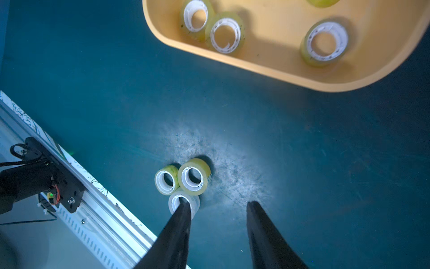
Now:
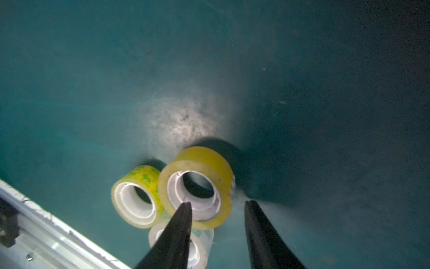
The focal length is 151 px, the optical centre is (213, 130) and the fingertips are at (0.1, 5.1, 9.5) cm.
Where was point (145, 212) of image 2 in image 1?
[169, 187]
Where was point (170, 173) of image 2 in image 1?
[184, 168]
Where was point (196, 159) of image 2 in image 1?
[196, 162]
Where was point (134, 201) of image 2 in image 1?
[165, 181]
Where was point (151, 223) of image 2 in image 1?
[170, 192]
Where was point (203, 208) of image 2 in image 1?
[195, 186]
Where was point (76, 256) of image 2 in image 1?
[115, 222]
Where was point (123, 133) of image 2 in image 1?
[164, 148]
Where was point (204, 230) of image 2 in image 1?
[193, 196]
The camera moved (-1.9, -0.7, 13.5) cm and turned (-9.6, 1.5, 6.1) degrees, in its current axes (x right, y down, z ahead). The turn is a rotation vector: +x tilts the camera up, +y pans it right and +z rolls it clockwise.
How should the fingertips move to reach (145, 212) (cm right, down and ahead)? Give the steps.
Match in image 1: (169, 187)
Lens distortion: small
Corrected for the turn = (169, 187) rotated by (9.6, -1.5, -6.1) degrees = (172, 164)
Shift in y = 164 - 212 = -48 px
Pixels from centre = 164 - 130 = 34 px
Depth = (focal length * move down - pixels from centre * move ahead) / shift = (151 * (-0.7) - 34 * 13.5) / (-48) = (-105.7 - 459) / (-48) = -564.7 / (-48) = 11.8 cm
Right of the camera: about -5.3 cm
Down from the camera: about 6.0 cm
Offset = (right, down, depth) - fingertips = (-5.3, 6.0, 11.8) - (0.1, 5.1, 9.5) = (-5.4, 0.9, 2.3) cm
Between the fingers? no
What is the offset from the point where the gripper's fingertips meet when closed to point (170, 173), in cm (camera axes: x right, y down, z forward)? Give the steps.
Match in image 1: (184, 168)
Lens distortion: small, but non-square pixels can throw off triangulation
Depth by eye: about 9.3 cm
Right of the camera: about -2.7 cm
Down from the camera: about 2.5 cm
Offset = (right, down, depth) - fingertips = (-2.7, 2.5, 9.3) - (0.1, 5.1, 9.5) = (-2.8, -2.6, -0.2) cm
Between the fingers? no
